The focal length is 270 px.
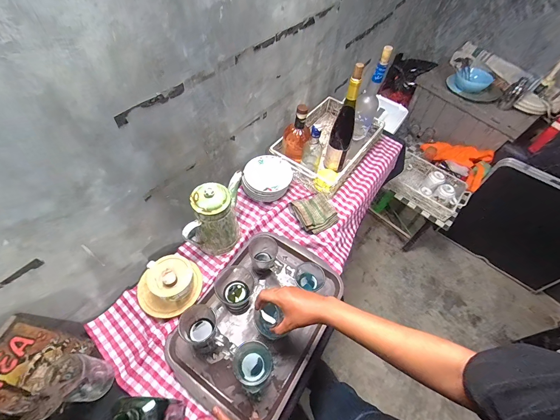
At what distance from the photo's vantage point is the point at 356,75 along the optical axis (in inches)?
26.91

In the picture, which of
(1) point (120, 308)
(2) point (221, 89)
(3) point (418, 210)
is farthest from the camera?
(3) point (418, 210)

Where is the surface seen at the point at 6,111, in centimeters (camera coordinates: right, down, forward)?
(-34.1, -12.3, 33.3)

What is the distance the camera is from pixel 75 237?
1.665 ft

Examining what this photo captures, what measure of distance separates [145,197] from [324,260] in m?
0.50

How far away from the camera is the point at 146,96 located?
0.47m

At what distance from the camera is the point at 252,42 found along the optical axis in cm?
61.3

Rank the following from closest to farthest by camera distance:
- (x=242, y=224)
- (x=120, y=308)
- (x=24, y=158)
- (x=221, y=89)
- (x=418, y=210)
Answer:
(x=24, y=158) < (x=221, y=89) < (x=120, y=308) < (x=242, y=224) < (x=418, y=210)

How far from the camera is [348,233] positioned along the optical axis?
2.873ft

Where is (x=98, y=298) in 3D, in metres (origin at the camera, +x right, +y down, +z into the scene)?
(-0.440, 0.215, 0.649)

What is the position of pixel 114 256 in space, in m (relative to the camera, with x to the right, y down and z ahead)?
(-0.382, 0.108, 0.615)

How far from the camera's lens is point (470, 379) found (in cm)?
33.9

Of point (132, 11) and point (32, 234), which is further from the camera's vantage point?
point (32, 234)

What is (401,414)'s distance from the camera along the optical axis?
3.925 ft

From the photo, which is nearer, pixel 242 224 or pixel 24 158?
pixel 24 158

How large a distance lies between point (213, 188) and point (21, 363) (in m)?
0.48

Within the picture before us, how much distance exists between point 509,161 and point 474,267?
2.245 ft

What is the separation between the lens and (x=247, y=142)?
2.692 ft

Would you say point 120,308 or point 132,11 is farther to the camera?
point 120,308

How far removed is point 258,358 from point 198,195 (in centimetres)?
38.0

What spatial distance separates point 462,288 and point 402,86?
1.30 metres

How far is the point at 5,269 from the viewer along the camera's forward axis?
43.3cm

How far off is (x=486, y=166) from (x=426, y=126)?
391 mm
